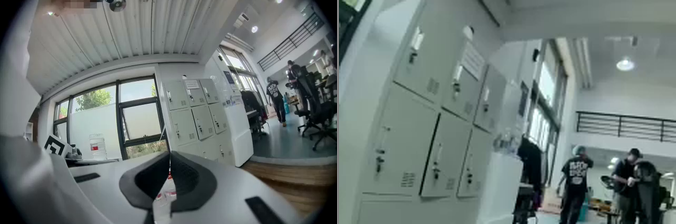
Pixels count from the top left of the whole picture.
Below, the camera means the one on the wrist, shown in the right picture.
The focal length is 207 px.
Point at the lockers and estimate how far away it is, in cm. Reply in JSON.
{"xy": [434, 158], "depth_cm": 100.5}
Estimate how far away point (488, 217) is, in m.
1.480
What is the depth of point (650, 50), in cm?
470.6
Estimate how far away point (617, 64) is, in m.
5.657
